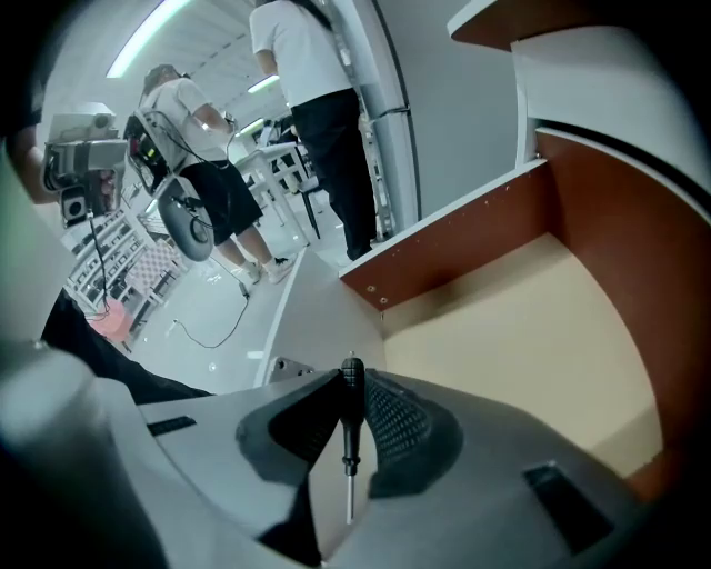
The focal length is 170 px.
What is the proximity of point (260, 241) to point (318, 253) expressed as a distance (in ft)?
1.344

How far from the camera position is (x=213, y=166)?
582mm

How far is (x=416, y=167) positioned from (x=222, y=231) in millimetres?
1033

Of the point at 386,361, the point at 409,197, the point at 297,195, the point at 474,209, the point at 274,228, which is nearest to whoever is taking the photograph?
the point at 474,209

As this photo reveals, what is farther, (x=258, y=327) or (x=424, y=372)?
(x=258, y=327)

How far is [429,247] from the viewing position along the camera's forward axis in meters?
0.173

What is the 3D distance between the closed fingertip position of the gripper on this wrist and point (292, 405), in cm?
5.2

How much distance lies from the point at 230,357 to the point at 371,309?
103.6cm

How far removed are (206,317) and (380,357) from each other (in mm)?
1588

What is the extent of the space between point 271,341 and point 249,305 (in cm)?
116.3

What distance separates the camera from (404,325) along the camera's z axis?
222 millimetres

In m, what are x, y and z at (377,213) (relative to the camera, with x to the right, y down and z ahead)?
(0.164, -0.481, 1.054)

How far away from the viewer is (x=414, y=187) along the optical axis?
17.67 inches

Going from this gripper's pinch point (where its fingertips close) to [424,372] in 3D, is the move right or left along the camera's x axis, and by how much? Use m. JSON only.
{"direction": "right", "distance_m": 0.088}

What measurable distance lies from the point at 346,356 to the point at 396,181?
56.0 cm

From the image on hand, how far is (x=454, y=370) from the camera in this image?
0.147m

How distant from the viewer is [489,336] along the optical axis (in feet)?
0.465

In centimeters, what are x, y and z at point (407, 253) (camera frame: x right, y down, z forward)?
(6.1, -3.7, 18.2)

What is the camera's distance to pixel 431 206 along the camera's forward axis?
19.22 inches

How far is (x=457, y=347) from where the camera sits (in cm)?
15.9

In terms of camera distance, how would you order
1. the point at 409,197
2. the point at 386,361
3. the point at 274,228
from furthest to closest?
1. the point at 274,228
2. the point at 409,197
3. the point at 386,361

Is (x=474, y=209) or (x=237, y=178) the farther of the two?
(x=237, y=178)

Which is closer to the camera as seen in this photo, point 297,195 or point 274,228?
point 274,228

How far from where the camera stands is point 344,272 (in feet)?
0.684

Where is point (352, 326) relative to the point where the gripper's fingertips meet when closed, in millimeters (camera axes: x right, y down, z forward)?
(7, -7, 85)

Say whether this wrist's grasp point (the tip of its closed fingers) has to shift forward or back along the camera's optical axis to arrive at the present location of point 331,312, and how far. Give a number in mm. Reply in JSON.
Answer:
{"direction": "forward", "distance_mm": 66}

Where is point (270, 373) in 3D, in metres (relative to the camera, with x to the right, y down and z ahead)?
(-0.052, 0.056, 0.094)
